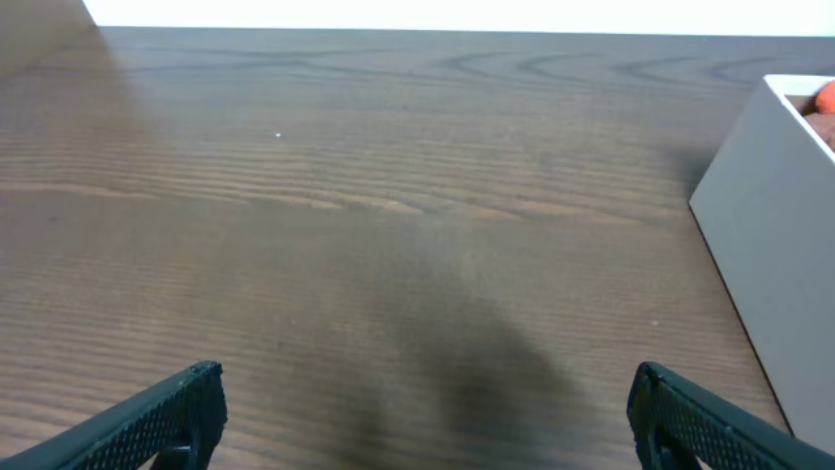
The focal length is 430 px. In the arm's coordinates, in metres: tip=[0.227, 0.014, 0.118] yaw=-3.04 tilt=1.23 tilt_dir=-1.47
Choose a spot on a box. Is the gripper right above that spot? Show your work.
Box: pixel (763, 196)
Spot straight below the gripper: below the image
Gap right in the image ≈ 0.190 m
Gap up in the image ≈ 0.135 m
Image right, in the arm's axes = (cos(yaw), sin(yaw)) = (cos(-3.04), sin(-3.04)) = (-0.995, -0.101)
Image up, in the arm's axes = (-sin(yaw), cos(yaw)) = (0.101, -0.995)
Move = gap right × image right + gap up × image up = 0.190 × (-0.995, -0.101) + 0.135 × (0.101, -0.995) = (-0.175, -0.154) m
Target = tip + move = (0.227, 0.014) + (-0.175, -0.154) = (0.052, -0.140) m
Length of the move = √((-0.175)² + (-0.154)²) = 0.233 m
Lined up (within 0.02 m)? 0.233 ≥ 0.02, so no
